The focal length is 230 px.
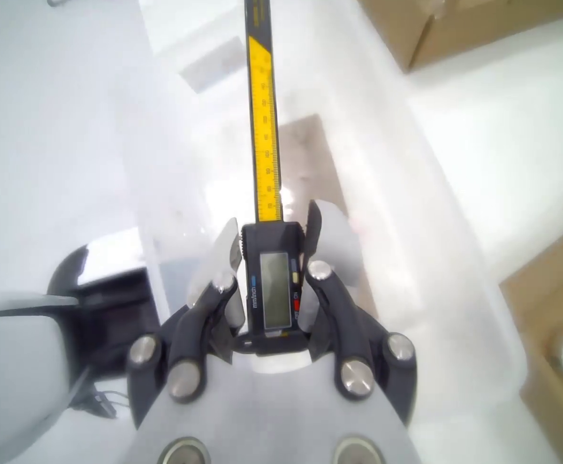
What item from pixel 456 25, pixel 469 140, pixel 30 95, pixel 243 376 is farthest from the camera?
pixel 30 95

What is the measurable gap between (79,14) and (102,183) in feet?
4.740

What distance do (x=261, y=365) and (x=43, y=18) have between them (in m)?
2.979

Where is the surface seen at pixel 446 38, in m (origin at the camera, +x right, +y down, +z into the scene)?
(0.148, -0.172, 0.189)

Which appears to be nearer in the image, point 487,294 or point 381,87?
point 487,294

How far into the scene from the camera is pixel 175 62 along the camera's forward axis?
28.5 cm

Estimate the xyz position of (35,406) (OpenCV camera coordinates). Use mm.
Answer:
(-334, 239, 272)

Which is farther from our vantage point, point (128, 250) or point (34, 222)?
point (34, 222)

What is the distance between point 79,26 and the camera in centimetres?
140.3

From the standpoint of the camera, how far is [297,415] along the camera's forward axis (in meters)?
0.053

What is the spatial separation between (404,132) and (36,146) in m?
2.084

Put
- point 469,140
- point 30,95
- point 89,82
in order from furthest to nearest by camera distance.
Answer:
1. point 30,95
2. point 89,82
3. point 469,140

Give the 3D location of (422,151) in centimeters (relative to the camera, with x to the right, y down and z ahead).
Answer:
(13.6, -7.8, 21.9)

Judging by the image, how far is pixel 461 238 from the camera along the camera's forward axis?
0.678 feet

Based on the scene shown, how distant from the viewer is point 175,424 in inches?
2.00

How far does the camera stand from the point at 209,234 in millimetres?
255

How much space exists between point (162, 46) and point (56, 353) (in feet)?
1.563

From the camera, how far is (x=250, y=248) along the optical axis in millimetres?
115

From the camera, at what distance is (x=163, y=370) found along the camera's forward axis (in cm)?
6.7

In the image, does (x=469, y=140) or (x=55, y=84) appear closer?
(x=469, y=140)

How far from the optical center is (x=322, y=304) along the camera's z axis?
83mm

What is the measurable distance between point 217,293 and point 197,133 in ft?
0.802

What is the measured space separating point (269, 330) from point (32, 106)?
92.78 inches
